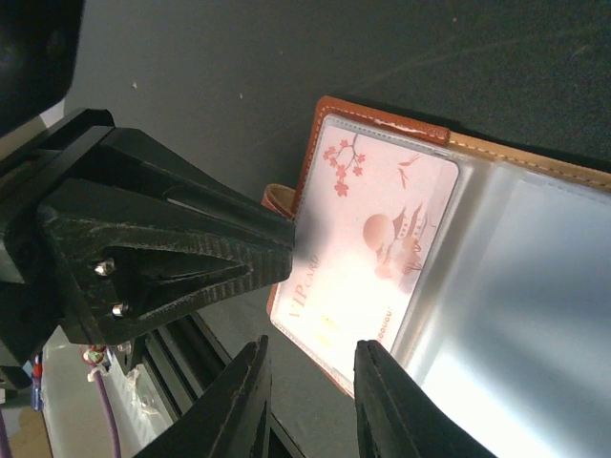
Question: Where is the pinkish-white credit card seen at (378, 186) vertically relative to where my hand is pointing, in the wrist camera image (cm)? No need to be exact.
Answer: 3 cm up

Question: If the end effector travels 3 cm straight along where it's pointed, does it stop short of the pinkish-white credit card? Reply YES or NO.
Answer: YES

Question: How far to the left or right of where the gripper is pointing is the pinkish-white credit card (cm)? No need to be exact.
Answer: 2 cm to the right

